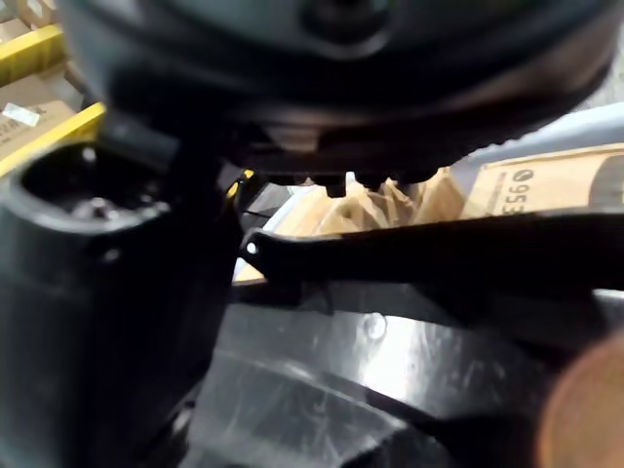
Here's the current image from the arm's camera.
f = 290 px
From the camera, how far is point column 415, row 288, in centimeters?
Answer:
8.7 centimeters or so.
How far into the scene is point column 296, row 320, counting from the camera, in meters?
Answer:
Roughly 0.105 meters.
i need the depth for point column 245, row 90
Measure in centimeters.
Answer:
4.6 centimeters.
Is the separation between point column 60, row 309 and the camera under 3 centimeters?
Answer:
no
